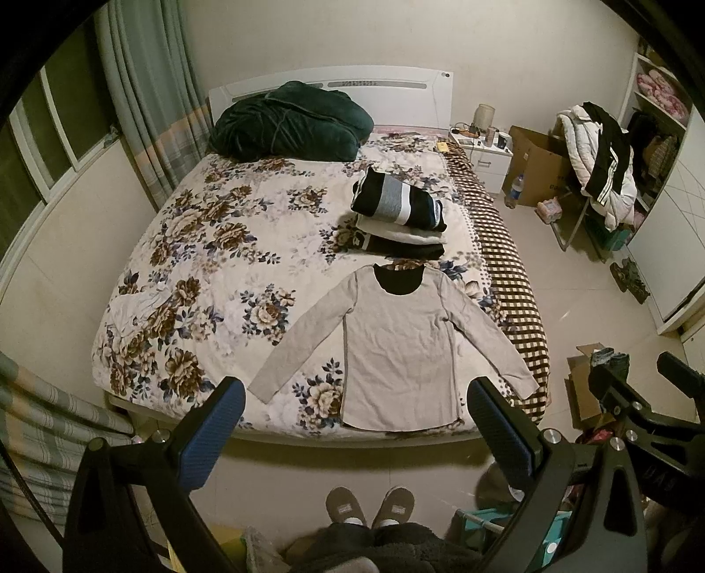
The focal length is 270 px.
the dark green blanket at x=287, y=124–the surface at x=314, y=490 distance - 178.8cm.
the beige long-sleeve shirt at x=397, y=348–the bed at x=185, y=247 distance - 94.6cm.
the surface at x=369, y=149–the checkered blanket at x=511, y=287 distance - 110.9cm.
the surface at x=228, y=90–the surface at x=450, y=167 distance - 170.9cm.
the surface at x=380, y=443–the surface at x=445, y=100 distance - 212.8cm.
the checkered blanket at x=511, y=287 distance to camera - 83.0cm.
